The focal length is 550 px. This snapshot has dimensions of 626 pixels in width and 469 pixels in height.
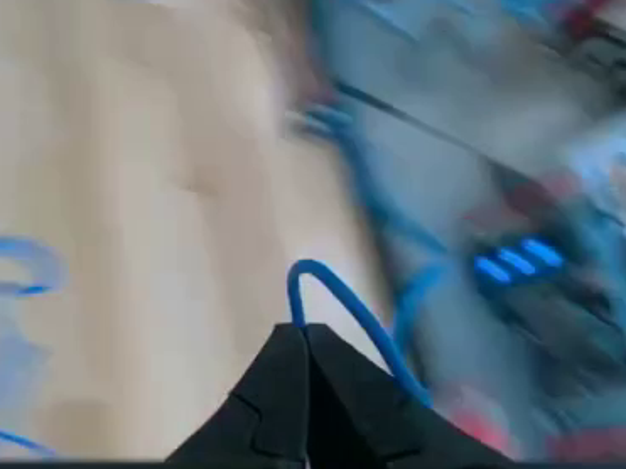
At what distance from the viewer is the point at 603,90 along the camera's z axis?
3566mm

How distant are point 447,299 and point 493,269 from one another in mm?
408

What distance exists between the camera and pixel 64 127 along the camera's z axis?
340 mm

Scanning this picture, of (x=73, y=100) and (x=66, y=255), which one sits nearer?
(x=66, y=255)

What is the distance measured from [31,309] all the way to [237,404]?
25.1cm

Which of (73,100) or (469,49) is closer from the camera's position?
(73,100)

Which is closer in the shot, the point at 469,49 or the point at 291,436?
the point at 291,436

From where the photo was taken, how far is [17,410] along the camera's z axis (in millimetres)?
247

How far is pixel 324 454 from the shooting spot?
0.083 meters

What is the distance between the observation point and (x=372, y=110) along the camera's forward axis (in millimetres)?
2769

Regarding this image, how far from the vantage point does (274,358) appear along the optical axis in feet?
0.266

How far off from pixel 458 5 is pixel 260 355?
4.361 meters

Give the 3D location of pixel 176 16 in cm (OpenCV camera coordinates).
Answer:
(-12.4, -19.7, 48.2)

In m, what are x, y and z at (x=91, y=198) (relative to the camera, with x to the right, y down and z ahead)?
(-0.141, -0.023, 0.333)

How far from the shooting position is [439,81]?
3.757 m

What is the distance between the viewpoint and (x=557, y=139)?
370.7 cm

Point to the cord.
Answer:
(353, 304)

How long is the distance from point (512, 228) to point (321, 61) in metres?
2.549
